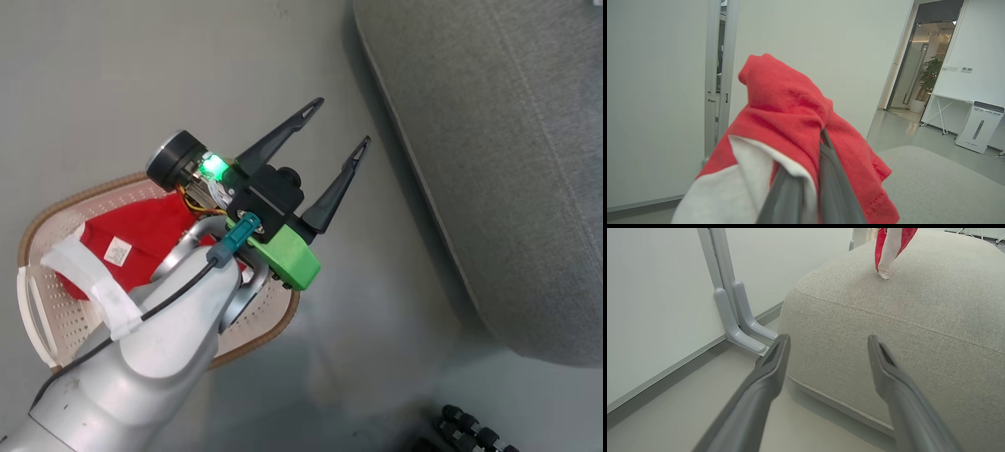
Where along the depth axis is the seat located at column 926, row 324, counting from the camera? Report lengths in cm. Answer: The z-distance from the camera to the seat located at column 926, row 324 is 27.9 centimeters.
Let me know the depth of point column 810, row 236. Report lengths in cm. Answer: The camera sees point column 810, row 236 at a depth of 87.4 centimeters.
Of the two, point column 876, row 412 and point column 703, row 405, which one is farther back? Answer: Comparing point column 703, row 405 and point column 876, row 412, the more distant object is point column 703, row 405.
How far is point column 681, row 287 from me, looking through this camera? Report lengths in cm. Answer: The scene depth at point column 681, row 287 is 51.7 centimeters.
How far away from the viewer does point column 911, row 255 sit? Report lengths in cm. Answer: Relative to the camera, point column 911, row 255 sits at a depth of 45.3 centimeters.
What's the camera depth reading for point column 929, row 350? Report lengths in cm. Answer: Relative to the camera, point column 929, row 350 sits at a depth of 27.3 centimeters.
